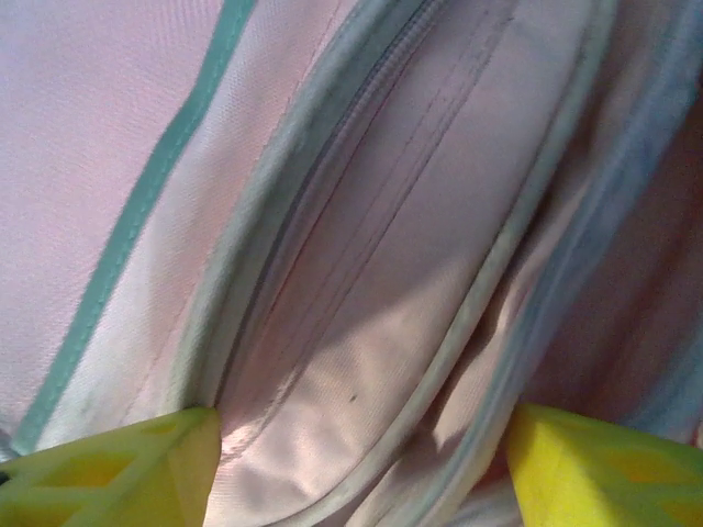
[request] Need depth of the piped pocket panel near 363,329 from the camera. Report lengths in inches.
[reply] 3.8 inches
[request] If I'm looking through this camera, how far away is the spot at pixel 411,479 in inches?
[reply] 3.7 inches
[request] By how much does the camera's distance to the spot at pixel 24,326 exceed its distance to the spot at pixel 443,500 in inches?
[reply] 1.2 inches
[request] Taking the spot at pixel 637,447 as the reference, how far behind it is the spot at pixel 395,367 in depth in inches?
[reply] 1.0 inches
